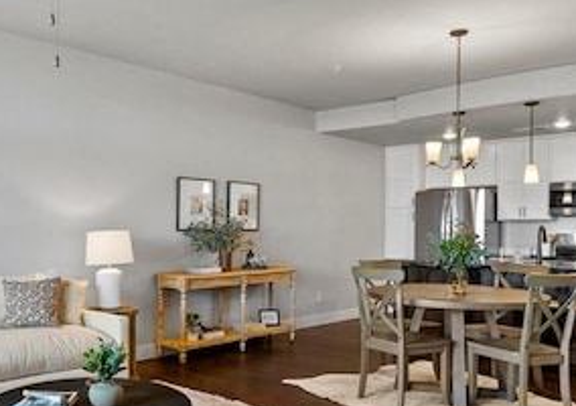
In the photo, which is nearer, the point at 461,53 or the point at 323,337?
the point at 461,53

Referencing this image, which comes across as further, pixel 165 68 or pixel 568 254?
pixel 568 254

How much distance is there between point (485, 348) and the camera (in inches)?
171

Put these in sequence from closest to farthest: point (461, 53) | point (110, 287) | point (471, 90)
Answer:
point (110, 287), point (461, 53), point (471, 90)

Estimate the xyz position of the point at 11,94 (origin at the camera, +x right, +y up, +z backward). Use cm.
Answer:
(-216, 86, -447)

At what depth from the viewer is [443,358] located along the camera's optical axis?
452 centimetres

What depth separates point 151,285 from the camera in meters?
5.58

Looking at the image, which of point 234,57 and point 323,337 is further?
point 323,337

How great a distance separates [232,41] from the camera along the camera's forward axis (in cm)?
496

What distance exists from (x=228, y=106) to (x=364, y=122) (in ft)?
5.82

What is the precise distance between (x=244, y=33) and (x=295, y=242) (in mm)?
3319

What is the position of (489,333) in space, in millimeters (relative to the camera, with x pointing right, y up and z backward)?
(1371, -948, -4705)

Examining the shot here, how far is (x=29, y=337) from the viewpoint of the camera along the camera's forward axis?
354 centimetres

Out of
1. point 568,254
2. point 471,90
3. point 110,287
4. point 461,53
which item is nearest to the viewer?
point 110,287

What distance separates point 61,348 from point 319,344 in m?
3.47

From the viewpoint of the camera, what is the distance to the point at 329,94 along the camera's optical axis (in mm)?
6958

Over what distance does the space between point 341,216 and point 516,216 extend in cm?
214

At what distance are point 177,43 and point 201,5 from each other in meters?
0.88

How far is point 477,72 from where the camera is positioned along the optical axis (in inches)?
243

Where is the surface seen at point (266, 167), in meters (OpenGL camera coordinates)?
(-0.29, 0.39, -7.11)

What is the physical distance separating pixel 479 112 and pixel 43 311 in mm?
4887

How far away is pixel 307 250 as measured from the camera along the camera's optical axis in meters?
7.75

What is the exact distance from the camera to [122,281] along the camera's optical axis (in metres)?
5.26
